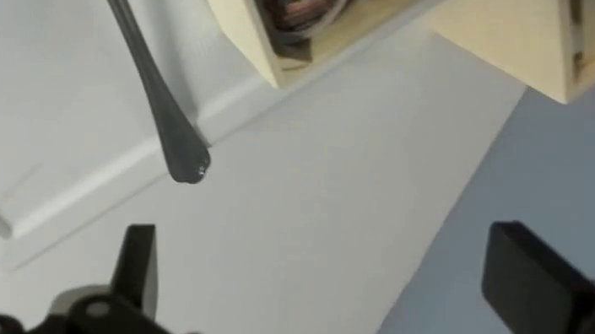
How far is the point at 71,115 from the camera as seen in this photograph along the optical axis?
0.918 ft

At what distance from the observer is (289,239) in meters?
0.60

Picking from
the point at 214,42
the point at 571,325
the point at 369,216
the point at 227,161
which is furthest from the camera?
the point at 369,216

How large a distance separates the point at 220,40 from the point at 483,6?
0.25 metres

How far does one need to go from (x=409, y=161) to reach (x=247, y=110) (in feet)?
1.07

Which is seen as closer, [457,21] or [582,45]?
[582,45]

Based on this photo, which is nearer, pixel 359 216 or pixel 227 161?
pixel 227 161

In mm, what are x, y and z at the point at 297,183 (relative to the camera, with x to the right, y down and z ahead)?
(-1, 15, 563)

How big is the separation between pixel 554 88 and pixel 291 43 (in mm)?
273

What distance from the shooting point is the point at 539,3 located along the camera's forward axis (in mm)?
419

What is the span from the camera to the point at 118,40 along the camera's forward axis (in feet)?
0.89

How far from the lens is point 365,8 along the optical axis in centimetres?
27.4

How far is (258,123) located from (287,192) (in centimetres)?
9.1

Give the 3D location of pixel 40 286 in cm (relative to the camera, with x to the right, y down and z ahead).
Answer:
(-21.1, 9.9, 48.7)

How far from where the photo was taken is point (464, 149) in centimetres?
66.2

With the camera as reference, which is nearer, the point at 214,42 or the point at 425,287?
the point at 214,42

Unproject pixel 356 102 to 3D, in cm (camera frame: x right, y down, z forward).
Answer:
(4.9, -5.5, 53.9)

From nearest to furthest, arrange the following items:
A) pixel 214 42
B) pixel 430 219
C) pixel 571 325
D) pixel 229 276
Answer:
pixel 571 325 → pixel 214 42 → pixel 229 276 → pixel 430 219

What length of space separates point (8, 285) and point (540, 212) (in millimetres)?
528

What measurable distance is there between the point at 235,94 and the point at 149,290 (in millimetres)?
201

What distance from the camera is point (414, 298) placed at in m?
0.80

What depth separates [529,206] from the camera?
692mm

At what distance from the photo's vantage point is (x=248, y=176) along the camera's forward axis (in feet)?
1.73
